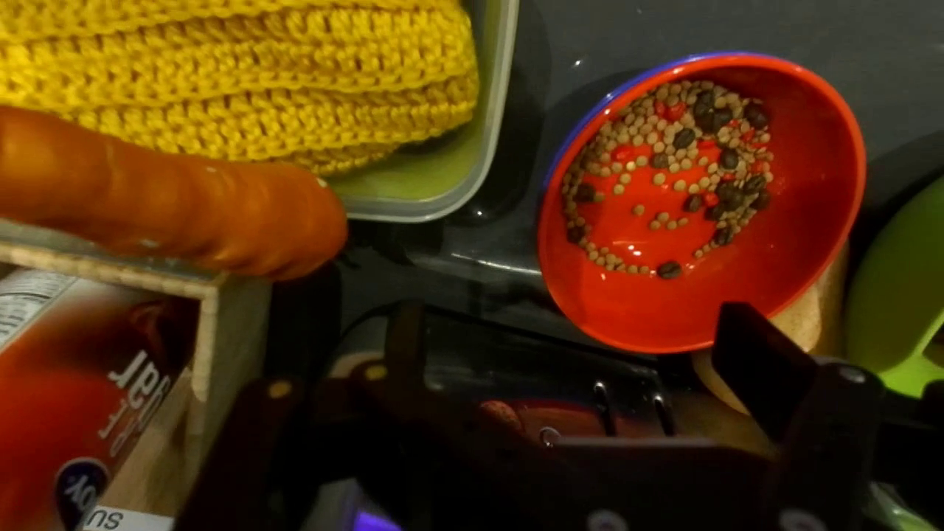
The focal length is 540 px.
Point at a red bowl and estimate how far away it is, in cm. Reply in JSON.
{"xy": [812, 192], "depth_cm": 25.1}
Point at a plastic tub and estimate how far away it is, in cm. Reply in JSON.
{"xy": [434, 181], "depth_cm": 22.2}
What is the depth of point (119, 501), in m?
0.258
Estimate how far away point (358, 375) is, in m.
0.114
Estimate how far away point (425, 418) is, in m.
0.093
